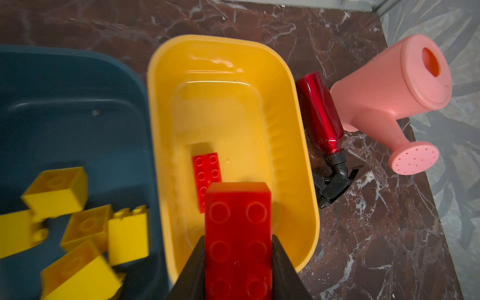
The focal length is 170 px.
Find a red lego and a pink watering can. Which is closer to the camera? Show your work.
Red lego: pixel (237, 202), depth ≈ 7.6 cm
Pink watering can: pixel (400, 86), depth ≈ 20.9 cm
Compare the depths: 7.6 < 20.9
Closer: red lego
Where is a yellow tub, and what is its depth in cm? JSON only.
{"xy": [222, 94], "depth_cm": 24.0}
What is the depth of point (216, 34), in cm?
25.7
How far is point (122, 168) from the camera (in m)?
0.193
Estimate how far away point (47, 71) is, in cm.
14.8
